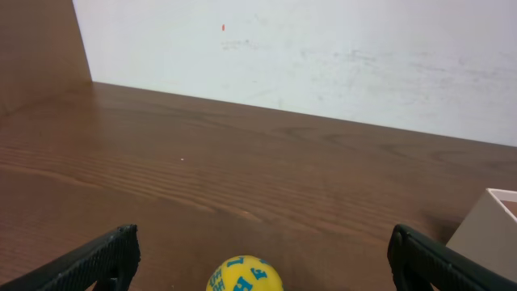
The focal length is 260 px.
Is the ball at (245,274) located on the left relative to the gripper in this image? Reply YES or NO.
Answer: YES
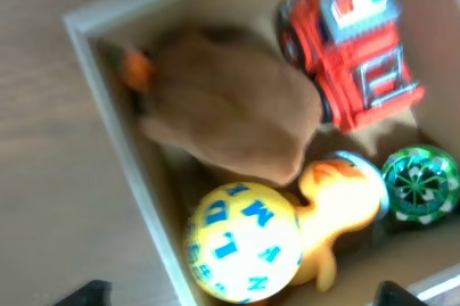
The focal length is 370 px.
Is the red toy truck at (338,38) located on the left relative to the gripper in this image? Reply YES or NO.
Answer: NO
